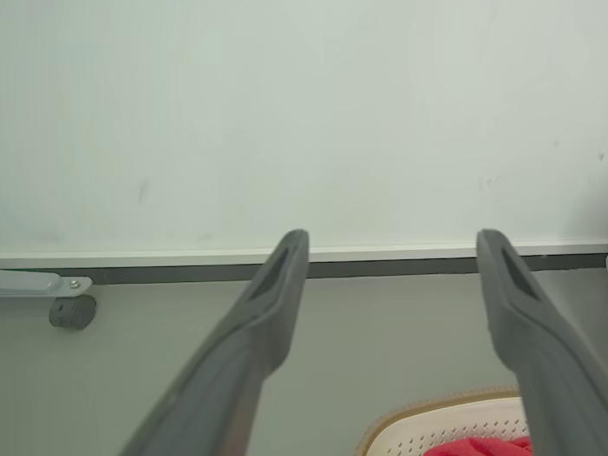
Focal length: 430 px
Input: Give the depth of the spot at pixel (326, 270) relative to the camera. Round it.
Output: ~80 centimeters
Input: Compute the depth of the spot at pixel (39, 264) in camera coordinates. Round it.
Output: ~79 centimeters
Input: The spot at pixel (424, 256) and the spot at pixel (39, 264): distance? Round it.
Output: ~67 centimeters
Input: How far from the spot at pixel (384, 186) is the spot at pixel (326, 270)? Round it.
Output: ~20 centimeters
Input: How far does the camera sit from the spot at pixel (424, 256)? Round it.
Output: ~75 centimeters
Input: How far into the scene is the spot at pixel (378, 189), counting from the camera? Round it.
Output: ~70 centimeters
Input: Compute the depth of the spot at pixel (384, 186) in camera coordinates. Round it.
Output: ~69 centimeters
Input: What's the camera's distance to the spot at pixel (391, 352)? Round it.
Output: ~66 centimeters
